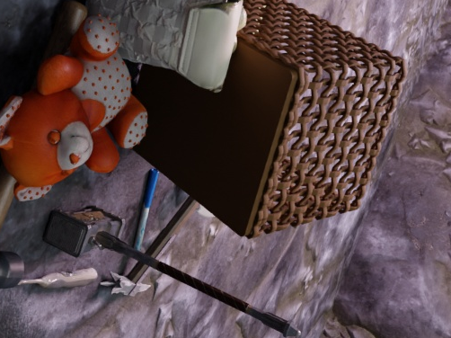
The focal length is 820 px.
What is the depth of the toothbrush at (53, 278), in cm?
104.0
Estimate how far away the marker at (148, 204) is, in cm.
122.8
